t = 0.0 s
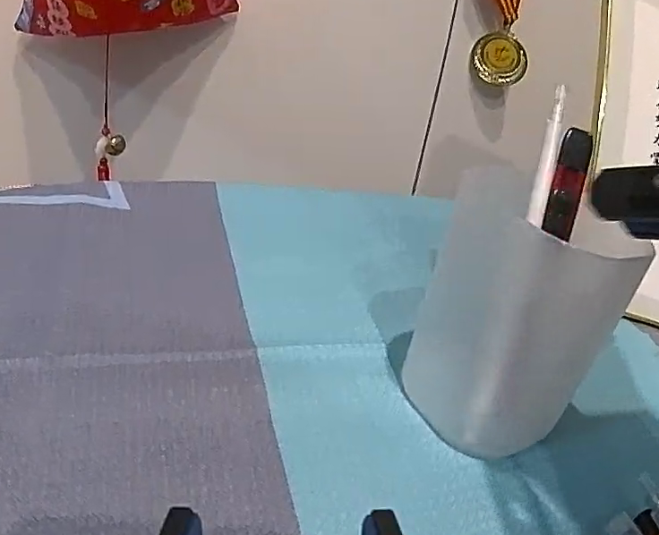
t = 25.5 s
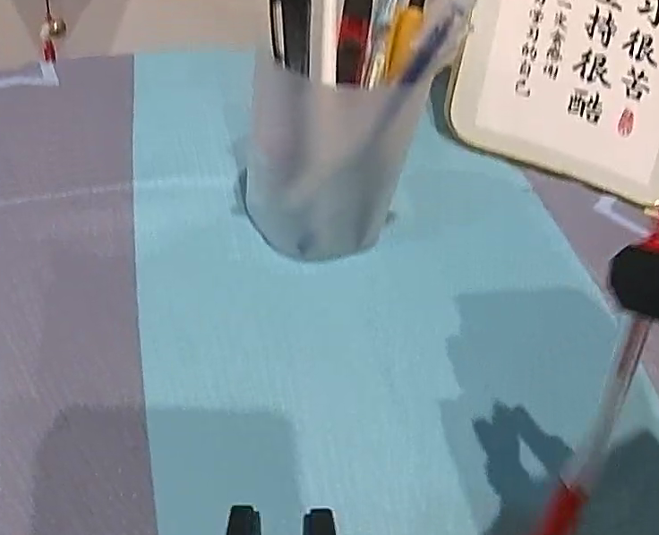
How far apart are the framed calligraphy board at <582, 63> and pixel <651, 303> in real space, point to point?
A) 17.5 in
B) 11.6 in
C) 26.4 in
B
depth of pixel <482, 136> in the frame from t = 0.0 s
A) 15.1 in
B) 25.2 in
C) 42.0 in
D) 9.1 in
B
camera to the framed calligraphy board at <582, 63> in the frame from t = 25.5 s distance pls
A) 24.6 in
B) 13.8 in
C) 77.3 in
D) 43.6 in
B
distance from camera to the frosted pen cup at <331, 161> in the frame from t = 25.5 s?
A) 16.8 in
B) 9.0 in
B
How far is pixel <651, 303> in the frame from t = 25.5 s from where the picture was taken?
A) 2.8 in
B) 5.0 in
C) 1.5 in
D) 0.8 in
B
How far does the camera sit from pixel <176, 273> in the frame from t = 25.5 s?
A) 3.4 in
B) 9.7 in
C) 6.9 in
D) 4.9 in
B
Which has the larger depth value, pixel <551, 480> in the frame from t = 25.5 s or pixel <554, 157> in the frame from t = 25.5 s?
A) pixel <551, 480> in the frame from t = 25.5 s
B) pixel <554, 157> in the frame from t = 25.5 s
B
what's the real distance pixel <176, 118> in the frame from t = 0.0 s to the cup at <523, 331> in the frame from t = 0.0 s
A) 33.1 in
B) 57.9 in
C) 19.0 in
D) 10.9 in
C
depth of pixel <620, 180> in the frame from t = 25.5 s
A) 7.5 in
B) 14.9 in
B
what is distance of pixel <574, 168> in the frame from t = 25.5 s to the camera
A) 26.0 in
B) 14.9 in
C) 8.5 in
B
